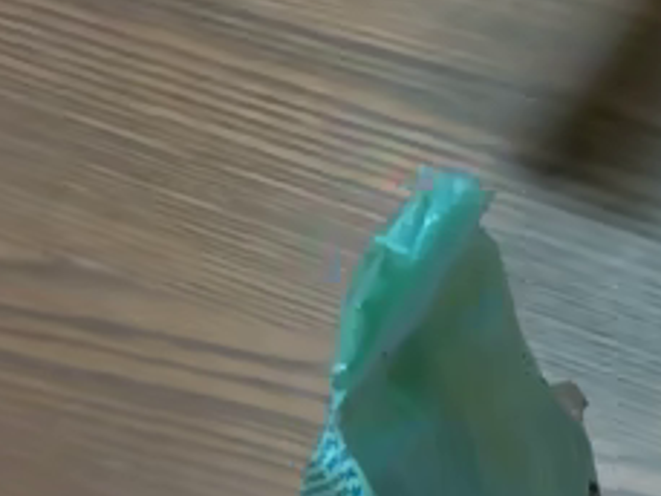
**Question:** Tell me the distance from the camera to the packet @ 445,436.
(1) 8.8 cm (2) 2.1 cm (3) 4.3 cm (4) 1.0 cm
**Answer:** 1

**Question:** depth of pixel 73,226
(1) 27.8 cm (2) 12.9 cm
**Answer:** 1

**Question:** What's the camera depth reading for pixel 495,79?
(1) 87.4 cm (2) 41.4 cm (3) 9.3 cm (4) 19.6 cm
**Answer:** 4

